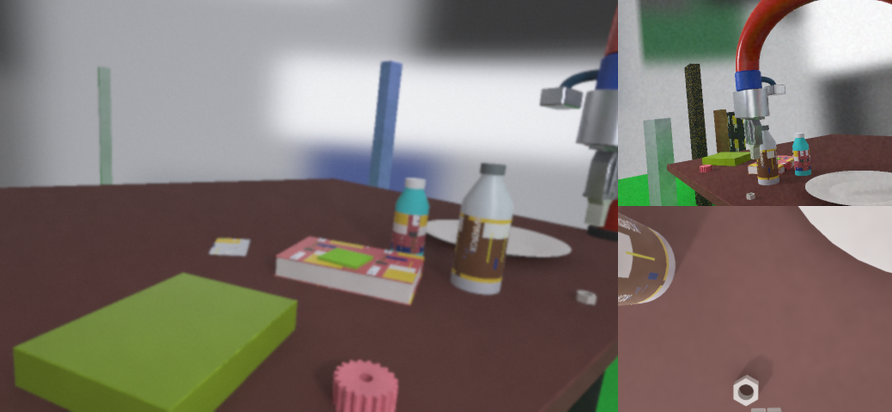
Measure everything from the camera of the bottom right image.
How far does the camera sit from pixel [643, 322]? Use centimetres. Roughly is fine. Pixel [643, 322] sits about 25cm away.
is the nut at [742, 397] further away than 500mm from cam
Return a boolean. false
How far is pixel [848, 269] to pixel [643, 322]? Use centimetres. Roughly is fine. The distance is about 17cm.
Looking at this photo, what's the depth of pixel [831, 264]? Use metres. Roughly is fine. I'd say 0.24m.
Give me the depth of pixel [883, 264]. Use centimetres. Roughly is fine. The depth is 22cm.
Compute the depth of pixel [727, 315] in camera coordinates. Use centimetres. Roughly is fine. 24cm or so.
